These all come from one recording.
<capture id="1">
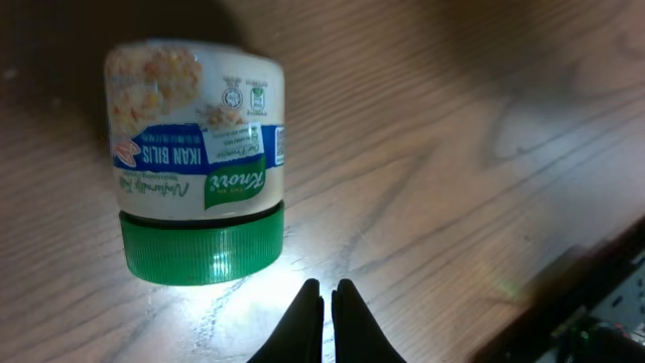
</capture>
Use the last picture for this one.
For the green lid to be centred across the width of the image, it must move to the right.
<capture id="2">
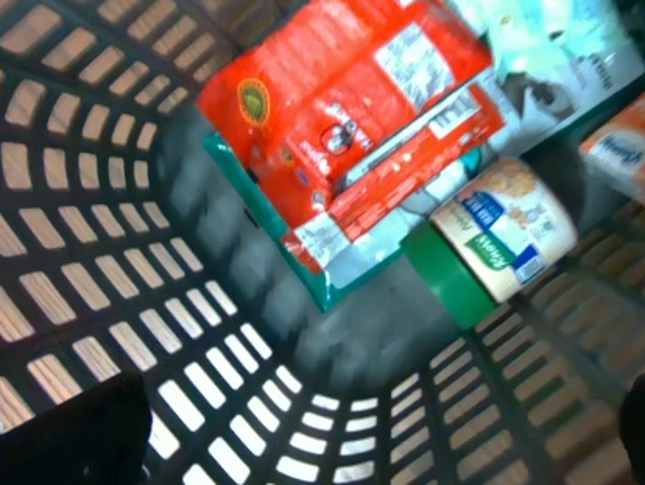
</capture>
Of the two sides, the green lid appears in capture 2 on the right.
